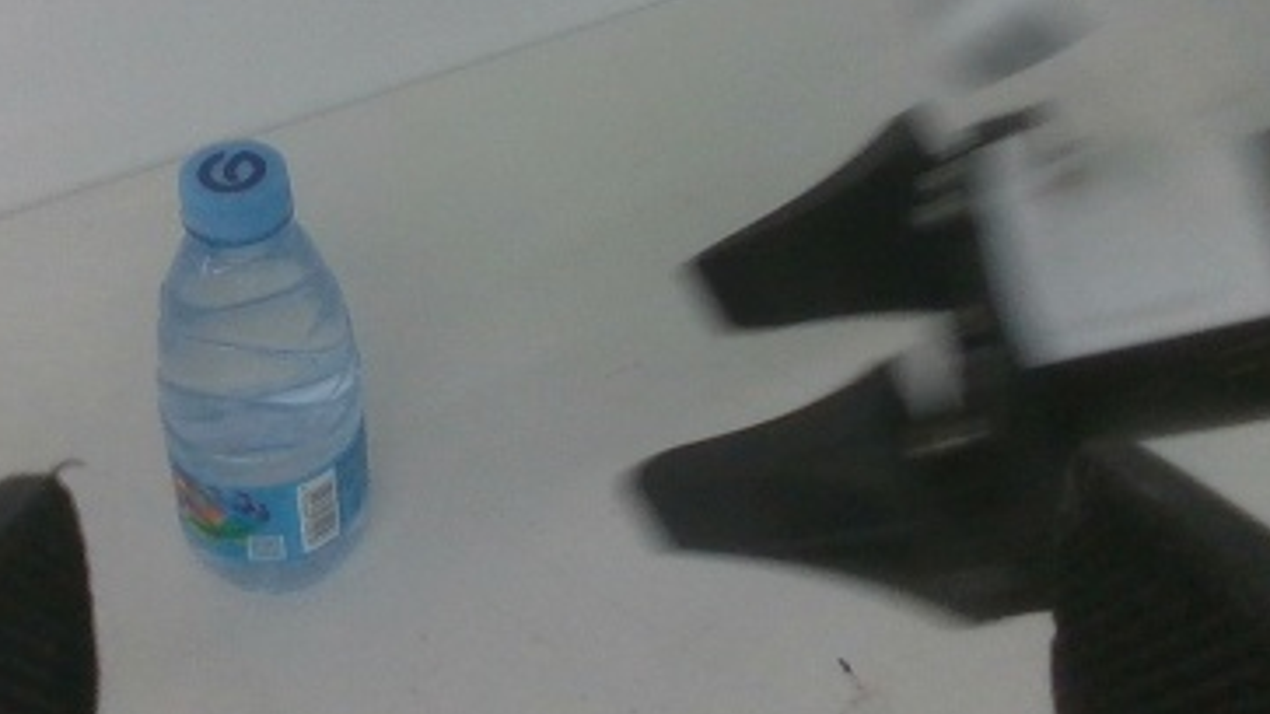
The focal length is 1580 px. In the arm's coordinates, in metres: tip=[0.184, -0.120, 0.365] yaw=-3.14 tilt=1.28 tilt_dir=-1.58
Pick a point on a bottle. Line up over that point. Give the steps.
Bottle: at (260, 397)
Spot straight below the gripper: below the image
Offset right in the image ≈ -0.077 m
Offset up in the image ≈ 0.256 m
Image right, in the arm's axes = (cos(yaw), sin(yaw)) = (cos(-3.14), sin(-3.14)) = (-1.000, -0.002)
Image up, in the arm's axes = (-sin(yaw), cos(yaw)) = (0.002, -1.000)
Move = offset right × image right + offset up × image up = -0.077 × (-1.000, -0.002) + 0.256 × (0.002, -1.000) = (0.078, -0.256) m
Target = tip + move = (0.184, -0.120) + (0.078, -0.256) = (0.262, -0.376) m
Length of the move = √(0.078² + (-0.256)²) = 0.268 m
Lined up before the move (within 0.02 m)? 0.268 ≥ 0.02, so no
